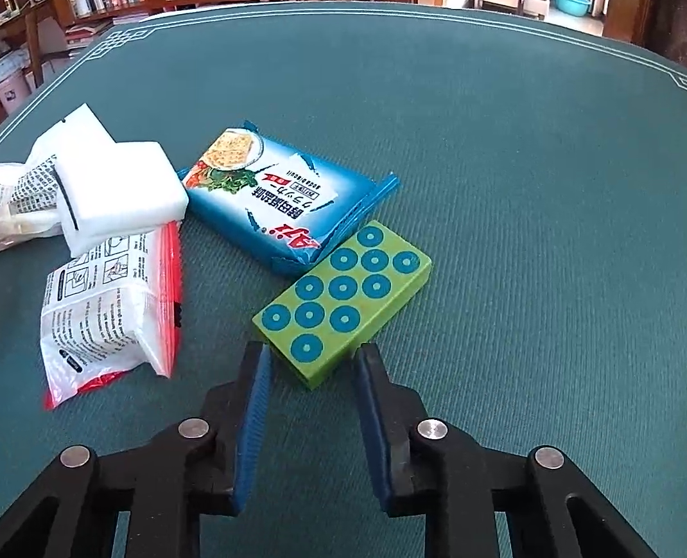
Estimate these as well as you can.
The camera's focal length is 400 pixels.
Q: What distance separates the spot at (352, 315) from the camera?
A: 12.8 cm
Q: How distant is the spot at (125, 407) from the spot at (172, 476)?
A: 8.1 cm
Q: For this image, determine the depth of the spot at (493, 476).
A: 7.0 cm
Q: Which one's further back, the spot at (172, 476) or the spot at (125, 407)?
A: The spot at (125, 407)
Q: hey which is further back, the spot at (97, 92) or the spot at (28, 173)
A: The spot at (97, 92)
